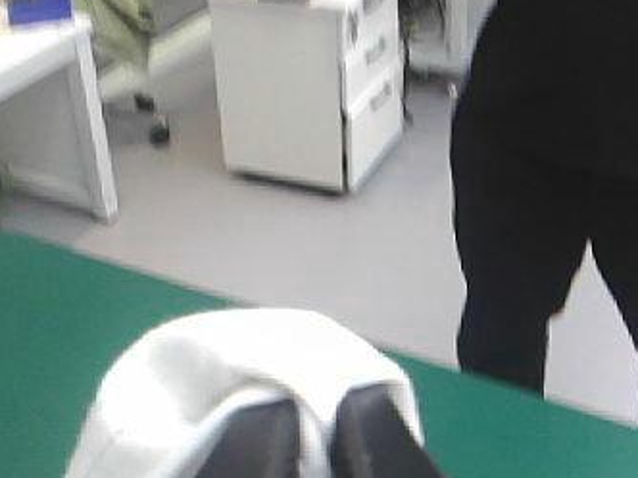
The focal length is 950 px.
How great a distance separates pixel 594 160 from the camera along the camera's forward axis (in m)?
1.133

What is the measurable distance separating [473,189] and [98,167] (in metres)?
1.555

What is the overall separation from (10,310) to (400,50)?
2.005 m

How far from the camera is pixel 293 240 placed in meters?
2.558

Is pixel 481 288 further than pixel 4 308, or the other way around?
pixel 481 288

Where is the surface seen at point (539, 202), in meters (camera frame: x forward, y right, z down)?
(1.232, 0.284, -0.048)

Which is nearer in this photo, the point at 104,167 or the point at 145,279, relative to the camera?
the point at 145,279

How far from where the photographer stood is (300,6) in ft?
7.958

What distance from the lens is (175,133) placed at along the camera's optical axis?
3112mm

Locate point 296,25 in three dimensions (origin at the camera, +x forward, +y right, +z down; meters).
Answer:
(2.459, -0.058, -0.559)

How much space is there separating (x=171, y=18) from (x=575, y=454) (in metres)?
3.218

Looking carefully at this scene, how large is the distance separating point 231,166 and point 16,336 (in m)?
1.888

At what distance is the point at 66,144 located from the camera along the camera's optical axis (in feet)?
8.636

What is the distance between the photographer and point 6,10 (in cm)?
236.2

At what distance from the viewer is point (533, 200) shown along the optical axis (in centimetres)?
123.3

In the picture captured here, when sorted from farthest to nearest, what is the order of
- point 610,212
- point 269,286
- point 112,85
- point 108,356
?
point 112,85 → point 269,286 → point 610,212 → point 108,356

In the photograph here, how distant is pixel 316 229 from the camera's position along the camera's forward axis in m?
2.600

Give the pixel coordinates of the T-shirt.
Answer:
(208, 390)
